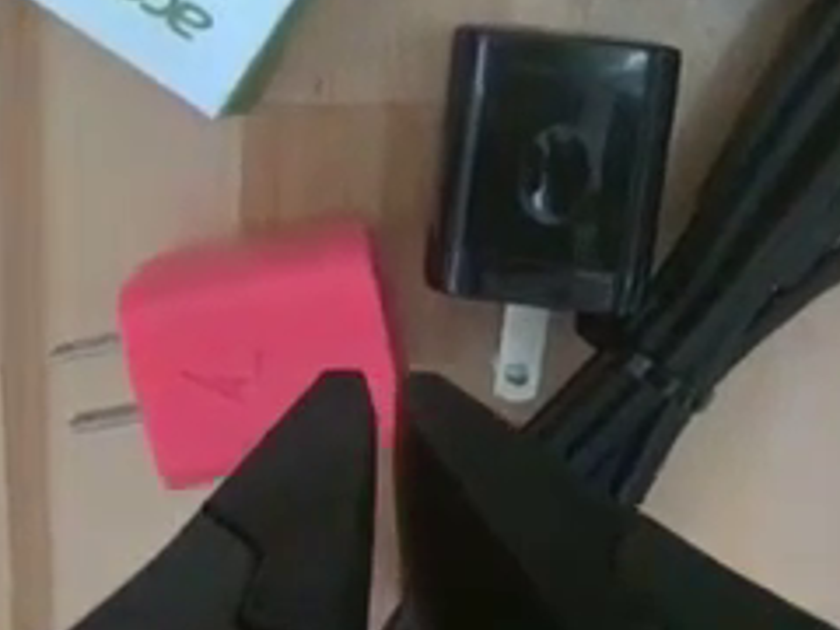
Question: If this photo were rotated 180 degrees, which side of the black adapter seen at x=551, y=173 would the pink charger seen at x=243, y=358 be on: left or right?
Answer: right

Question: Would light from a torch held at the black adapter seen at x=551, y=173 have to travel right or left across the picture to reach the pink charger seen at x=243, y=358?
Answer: left

